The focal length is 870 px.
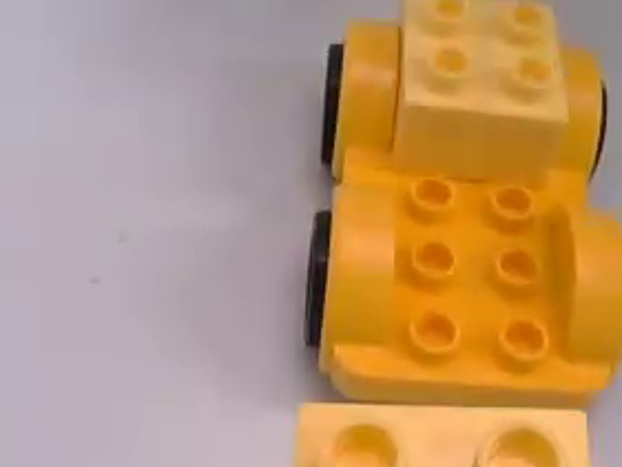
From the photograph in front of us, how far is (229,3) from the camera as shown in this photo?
238 mm

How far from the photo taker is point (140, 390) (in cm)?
16.7

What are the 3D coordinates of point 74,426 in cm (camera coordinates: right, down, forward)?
(-4.3, 3.6, 16.2)

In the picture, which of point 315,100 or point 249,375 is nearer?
point 249,375

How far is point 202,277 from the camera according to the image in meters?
0.18

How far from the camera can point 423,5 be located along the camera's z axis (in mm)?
178

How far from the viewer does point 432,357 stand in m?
0.15

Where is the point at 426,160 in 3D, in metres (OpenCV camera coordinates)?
(0.023, -0.014, 0.174)

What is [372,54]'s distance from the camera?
179mm

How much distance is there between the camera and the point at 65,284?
0.18 m

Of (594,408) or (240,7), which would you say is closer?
(594,408)

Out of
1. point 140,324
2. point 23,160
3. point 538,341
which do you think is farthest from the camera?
point 23,160

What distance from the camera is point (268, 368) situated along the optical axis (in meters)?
0.17

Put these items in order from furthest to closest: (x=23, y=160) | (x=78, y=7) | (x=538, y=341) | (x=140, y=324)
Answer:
(x=78, y=7), (x=23, y=160), (x=140, y=324), (x=538, y=341)

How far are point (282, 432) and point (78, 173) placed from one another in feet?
0.25

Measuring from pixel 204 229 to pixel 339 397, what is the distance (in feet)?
0.16

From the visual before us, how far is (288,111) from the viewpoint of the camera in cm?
21.5

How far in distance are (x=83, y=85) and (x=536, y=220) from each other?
4.42 inches

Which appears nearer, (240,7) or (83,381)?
(83,381)

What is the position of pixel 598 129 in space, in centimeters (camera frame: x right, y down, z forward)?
(6.0, -2.2, 17.8)

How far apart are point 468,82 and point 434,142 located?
0.51 inches

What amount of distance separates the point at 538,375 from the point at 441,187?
4.3 centimetres

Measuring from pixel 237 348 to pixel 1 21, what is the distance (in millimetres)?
110
